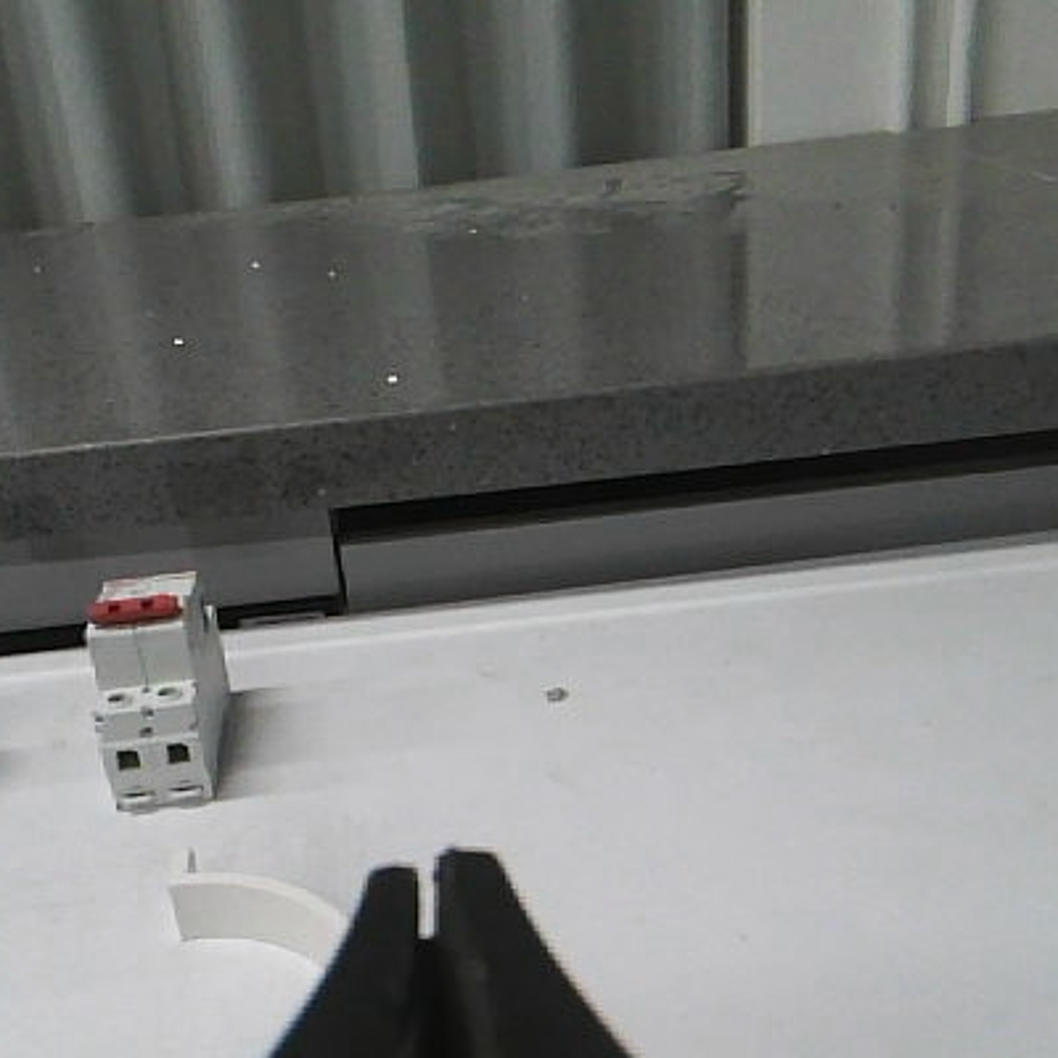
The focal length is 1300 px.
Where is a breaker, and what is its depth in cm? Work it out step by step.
Pixel: (154, 641)
Edge pixels: (151, 578), (169, 805)
Apparent size = √((169 - 151)² + (805 - 578)²) = 228 px
True size ≈ 8.2 cm
Depth = focal length · true size / apparent size = 1300 · 8.2 / 228 = 46.8 cm
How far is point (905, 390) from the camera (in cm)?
54.2
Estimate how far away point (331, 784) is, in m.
0.473
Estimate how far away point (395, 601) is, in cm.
60.1
